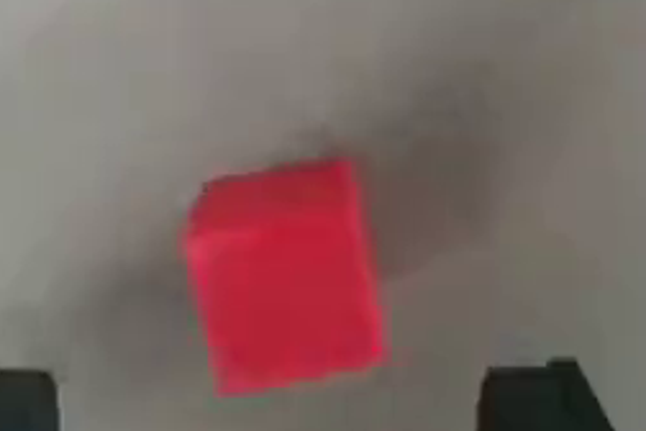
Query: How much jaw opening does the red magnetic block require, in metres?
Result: Maybe 0.037 metres.
